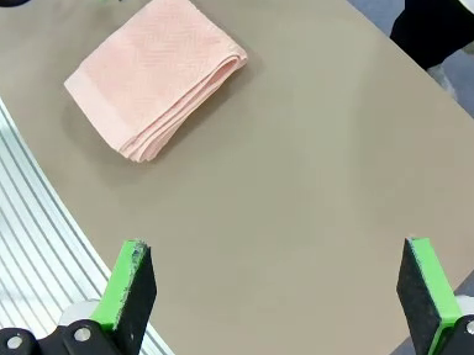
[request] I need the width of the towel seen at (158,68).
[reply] 9.7 inches
